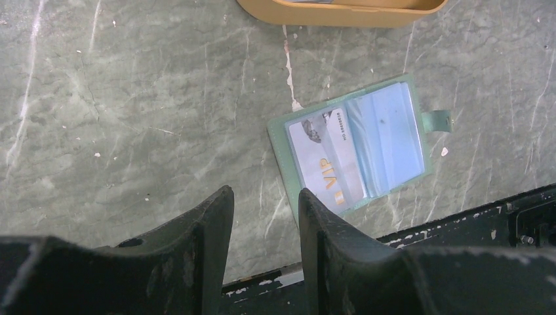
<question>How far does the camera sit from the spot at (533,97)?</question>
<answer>351 millimetres.</answer>
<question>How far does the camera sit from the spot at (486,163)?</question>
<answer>330 millimetres.</answer>
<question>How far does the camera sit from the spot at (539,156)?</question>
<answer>364 millimetres.</answer>
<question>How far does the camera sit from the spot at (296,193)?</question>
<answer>241 millimetres.</answer>
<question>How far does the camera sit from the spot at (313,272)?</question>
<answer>87 millimetres.</answer>
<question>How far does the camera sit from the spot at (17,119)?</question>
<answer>175 millimetres.</answer>
